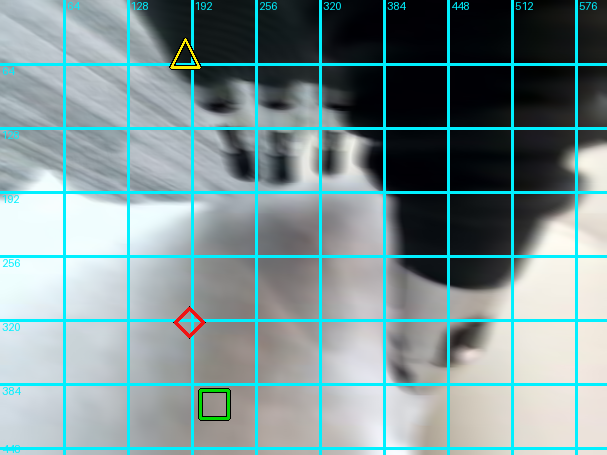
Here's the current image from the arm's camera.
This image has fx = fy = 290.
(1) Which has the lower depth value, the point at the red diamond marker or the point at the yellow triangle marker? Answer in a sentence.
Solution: Of the point at the red diamond marker and the point at the yellow triangle marker, the camera is closer to the point at the yellow triangle marker.
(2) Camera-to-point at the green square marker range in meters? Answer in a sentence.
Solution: The point at the green square marker appears at a camera distance of 0.101 metres.
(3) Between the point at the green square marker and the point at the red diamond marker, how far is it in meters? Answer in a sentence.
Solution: Measured in 3D, the distance from the point at the red diamond marker to the point at the green square marker is 0.030 metres.
